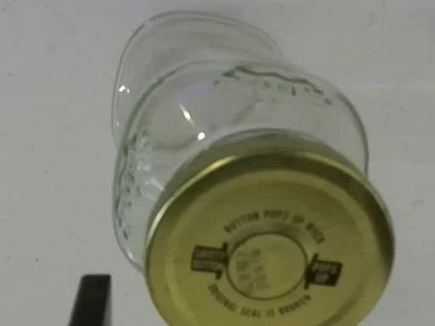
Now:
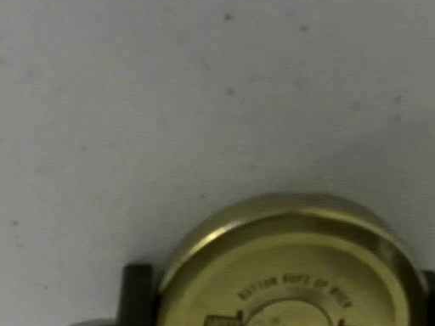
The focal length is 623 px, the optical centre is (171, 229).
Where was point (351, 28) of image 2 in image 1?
out of view
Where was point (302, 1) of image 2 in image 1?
out of view
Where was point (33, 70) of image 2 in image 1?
out of view
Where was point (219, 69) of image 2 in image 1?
out of view
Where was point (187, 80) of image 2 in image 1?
out of view
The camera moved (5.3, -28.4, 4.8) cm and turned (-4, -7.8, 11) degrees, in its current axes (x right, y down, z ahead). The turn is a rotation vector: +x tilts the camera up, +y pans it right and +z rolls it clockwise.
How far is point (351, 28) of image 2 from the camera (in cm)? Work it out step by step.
Same point in image 1: out of view, so can't triangulate
Depth by eye ≈ 13.4 cm
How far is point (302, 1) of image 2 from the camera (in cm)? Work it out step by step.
Same point in image 1: out of view, so can't triangulate
Depth by eye ≈ 13.1 cm
